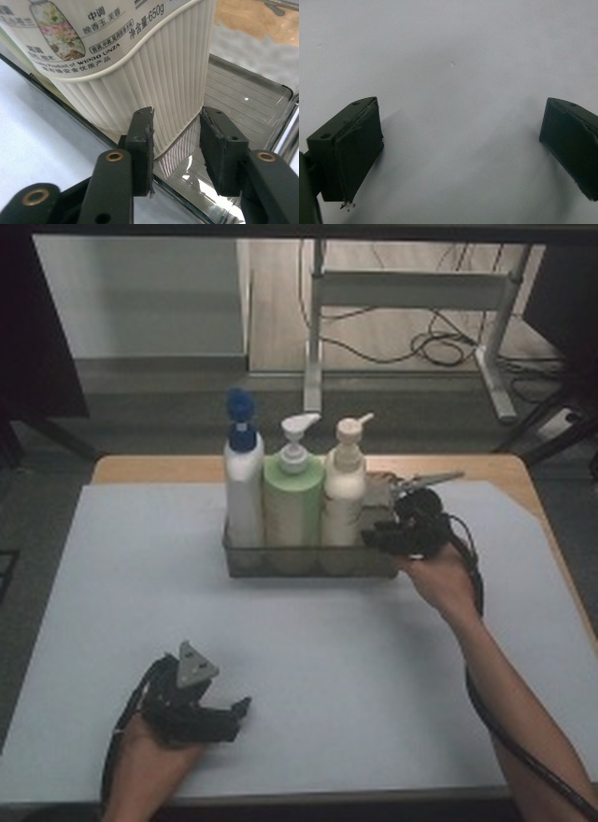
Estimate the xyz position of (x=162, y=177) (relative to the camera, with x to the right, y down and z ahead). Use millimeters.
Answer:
(11, 54, 168)

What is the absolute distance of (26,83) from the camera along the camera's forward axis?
0.247 meters

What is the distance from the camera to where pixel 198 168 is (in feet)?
0.546

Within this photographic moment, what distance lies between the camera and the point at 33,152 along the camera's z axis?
19.9 centimetres

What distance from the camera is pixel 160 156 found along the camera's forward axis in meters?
0.176

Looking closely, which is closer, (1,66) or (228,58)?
(228,58)

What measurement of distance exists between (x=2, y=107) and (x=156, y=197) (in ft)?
0.653

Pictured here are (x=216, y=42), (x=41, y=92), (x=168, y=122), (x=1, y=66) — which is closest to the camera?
(x=168, y=122)

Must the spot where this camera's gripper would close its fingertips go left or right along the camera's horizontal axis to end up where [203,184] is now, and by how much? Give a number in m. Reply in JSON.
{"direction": "right", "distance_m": 0.029}

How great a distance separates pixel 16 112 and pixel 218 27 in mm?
230

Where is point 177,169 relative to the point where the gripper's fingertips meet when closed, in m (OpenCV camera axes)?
(0.010, 0.042, 0.057)

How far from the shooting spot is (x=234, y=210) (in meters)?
0.147

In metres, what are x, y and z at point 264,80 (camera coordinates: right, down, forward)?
(0.115, -0.031, 0.196)

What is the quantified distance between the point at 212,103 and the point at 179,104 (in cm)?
6.6

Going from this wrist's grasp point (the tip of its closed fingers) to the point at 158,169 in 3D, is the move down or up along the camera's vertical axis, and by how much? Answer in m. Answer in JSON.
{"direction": "down", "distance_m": 0.042}

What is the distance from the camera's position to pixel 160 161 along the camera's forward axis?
174 millimetres

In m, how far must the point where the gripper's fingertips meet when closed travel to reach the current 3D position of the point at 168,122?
0.031

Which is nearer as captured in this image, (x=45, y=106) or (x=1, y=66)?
(x=45, y=106)

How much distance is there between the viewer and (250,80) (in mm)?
199

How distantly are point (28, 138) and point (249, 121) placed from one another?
214mm

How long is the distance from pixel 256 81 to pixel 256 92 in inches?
0.53

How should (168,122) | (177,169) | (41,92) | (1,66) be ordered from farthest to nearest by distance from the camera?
(1,66), (41,92), (177,169), (168,122)

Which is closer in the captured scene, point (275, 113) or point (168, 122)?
point (168, 122)

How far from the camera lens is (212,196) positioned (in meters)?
0.155

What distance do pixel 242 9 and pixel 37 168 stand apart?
0.744 feet

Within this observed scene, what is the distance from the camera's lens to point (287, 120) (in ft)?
0.560

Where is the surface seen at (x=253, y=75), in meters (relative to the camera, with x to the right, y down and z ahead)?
(0.107, -0.038, 0.202)
